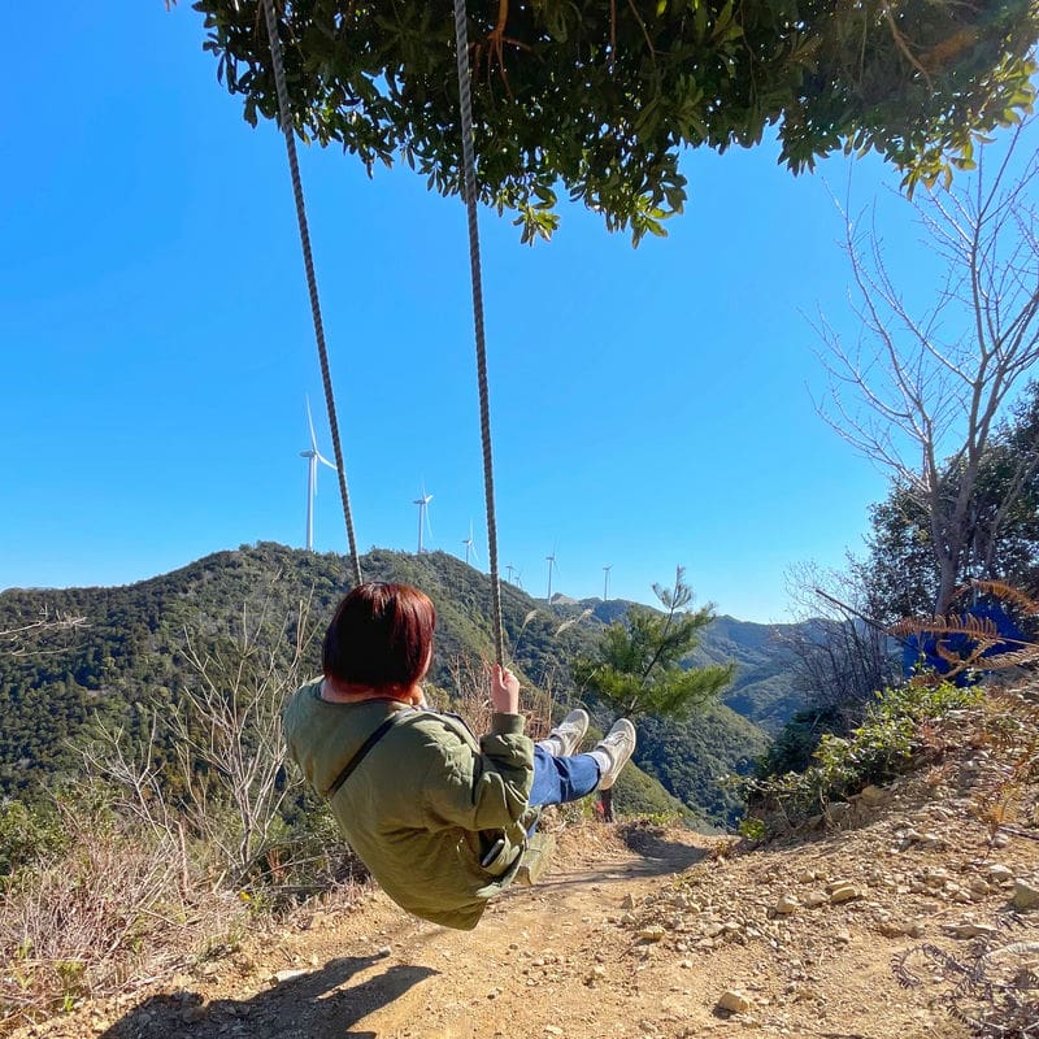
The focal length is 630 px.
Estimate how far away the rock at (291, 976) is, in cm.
273.8
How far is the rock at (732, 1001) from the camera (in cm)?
197.8
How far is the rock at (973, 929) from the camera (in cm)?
201.6
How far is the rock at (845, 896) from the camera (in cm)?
252.0
